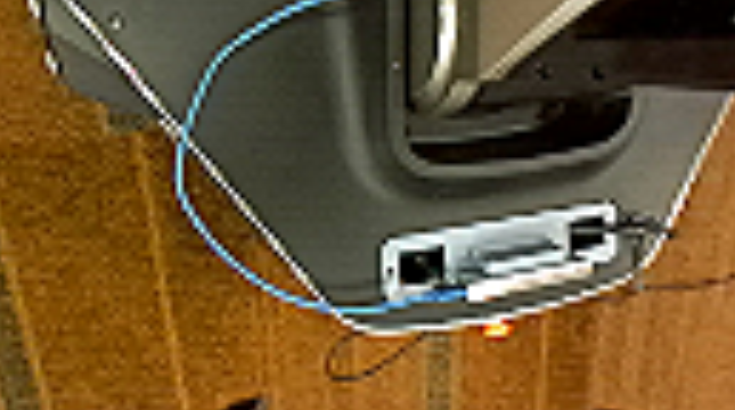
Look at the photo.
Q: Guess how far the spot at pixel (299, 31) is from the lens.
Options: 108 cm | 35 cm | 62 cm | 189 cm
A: 35 cm
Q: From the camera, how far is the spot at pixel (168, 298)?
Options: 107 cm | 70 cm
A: 70 cm
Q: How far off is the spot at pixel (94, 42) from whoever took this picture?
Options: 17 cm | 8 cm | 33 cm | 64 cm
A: 33 cm
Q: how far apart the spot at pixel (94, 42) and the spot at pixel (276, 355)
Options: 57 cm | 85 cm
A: 57 cm
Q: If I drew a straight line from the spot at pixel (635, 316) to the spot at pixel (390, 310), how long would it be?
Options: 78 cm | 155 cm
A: 78 cm
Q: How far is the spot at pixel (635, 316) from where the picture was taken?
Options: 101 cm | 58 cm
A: 101 cm
